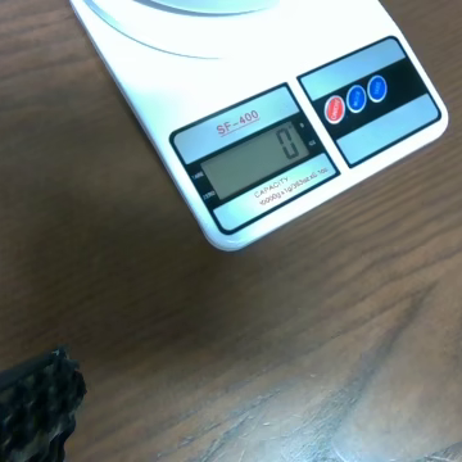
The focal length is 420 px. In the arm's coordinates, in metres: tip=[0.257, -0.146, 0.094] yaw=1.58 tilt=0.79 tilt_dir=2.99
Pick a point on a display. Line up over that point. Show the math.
Display: pixel (275, 149)
Where the gripper would land: (243, 374)
Gap right in the picture ≈ 0.009 m
Gap up in the picture ≈ 0.105 m
Picture right, in the arm's axes = (cos(yaw), sin(yaw)) = (cos(1.58), sin(1.58)) = (-0.009, 1.000)
Picture up, in the arm's axes = (-sin(yaw), cos(yaw)) = (-1.000, -0.009)
Move = gap right · picture right + gap up · picture up = 0.009 · (-0.009, 1.000) + 0.105 · (-1.000, -0.009) = (-0.105, 0.008) m
New position = tip + move = (0.257, -0.146) + (-0.105, 0.008) = (0.152, -0.138) m
Distance to move = √((-0.105)² + 0.008²) = 0.105 m
Lined up to begin with (within 0.02 m)? 0.105 ≥ 0.02, so no
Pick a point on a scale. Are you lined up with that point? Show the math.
Scale: pixel (277, 90)
Where the gripper would land: (243, 374)
Gap right in the picture ≈ 0.008 m
Gap up in the picture ≈ 0.136 m
Picture right, in the arm's axes = (cos(yaw), sin(yaw)) = (cos(1.58), sin(1.58)) = (-0.009, 1.000)
Picture up, in the arm's axes = (-sin(yaw), cos(yaw)) = (-1.000, -0.009)
Move = gap right · picture right + gap up · picture up = 0.008 · (-0.009, 1.000) + 0.136 · (-1.000, -0.009) = (-0.136, 0.007) m
New position = tip + move = (0.257, -0.146) + (-0.136, 0.007) = (0.121, -0.139) m
Distance to move = √((-0.136)² + 0.007²) = 0.136 m
Lined up (within 0.02 m)? 0.136 ≥ 0.02, so no
